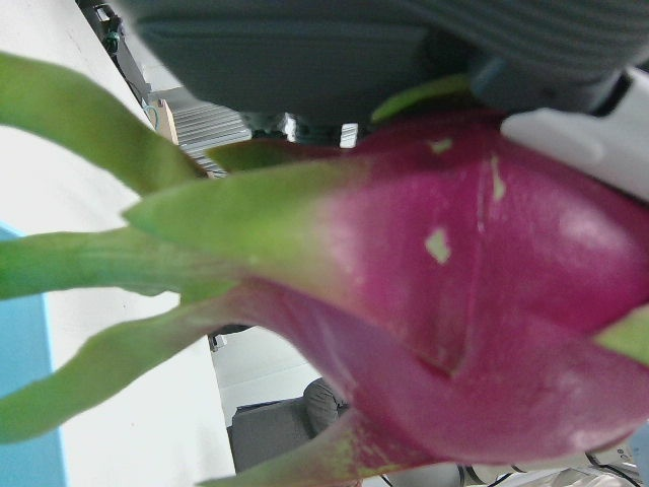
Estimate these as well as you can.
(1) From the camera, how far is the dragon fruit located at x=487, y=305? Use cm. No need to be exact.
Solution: 8 cm
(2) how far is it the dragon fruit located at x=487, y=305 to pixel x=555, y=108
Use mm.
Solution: 34 mm
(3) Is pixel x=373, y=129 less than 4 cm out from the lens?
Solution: No
